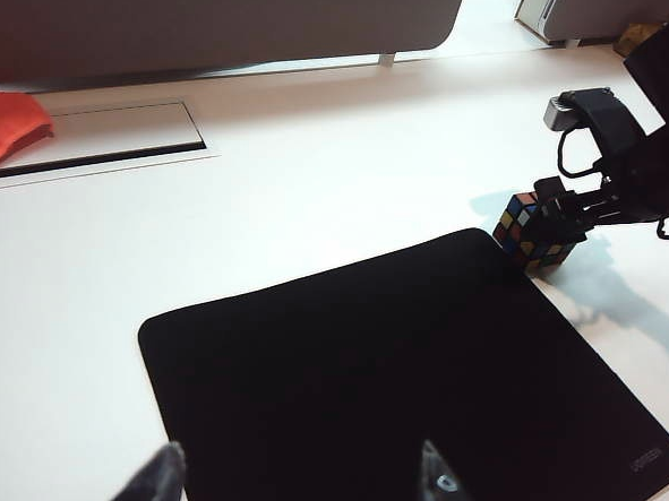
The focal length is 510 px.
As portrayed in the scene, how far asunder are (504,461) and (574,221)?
8.17 inches

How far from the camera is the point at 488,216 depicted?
22.91 inches

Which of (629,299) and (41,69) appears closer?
(629,299)

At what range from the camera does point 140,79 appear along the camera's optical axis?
0.654 meters

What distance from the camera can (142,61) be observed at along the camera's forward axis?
61.5cm

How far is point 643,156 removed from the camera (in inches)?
15.58

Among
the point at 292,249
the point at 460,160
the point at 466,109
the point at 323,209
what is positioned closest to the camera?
the point at 292,249

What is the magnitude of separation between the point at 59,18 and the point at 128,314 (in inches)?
13.14

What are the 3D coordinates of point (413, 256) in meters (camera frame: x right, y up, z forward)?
(0.080, -0.006, 0.516)

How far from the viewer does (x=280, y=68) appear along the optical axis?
73.1 centimetres

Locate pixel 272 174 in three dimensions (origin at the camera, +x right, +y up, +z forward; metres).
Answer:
(-0.069, 0.084, 0.571)

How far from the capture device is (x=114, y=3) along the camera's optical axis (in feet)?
1.809

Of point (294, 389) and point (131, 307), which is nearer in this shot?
point (294, 389)

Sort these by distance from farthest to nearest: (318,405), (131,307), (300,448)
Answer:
(131,307), (318,405), (300,448)

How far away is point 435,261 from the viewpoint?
516 millimetres

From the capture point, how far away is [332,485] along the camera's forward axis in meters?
0.353

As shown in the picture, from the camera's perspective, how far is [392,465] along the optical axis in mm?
368

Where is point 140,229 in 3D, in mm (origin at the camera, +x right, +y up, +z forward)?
(-180, 20, 487)

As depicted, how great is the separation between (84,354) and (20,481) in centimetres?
9.5

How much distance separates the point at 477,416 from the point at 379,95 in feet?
1.567

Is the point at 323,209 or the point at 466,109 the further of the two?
the point at 466,109

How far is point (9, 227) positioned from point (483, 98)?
629 mm

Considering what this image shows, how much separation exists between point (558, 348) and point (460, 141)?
1.046 feet
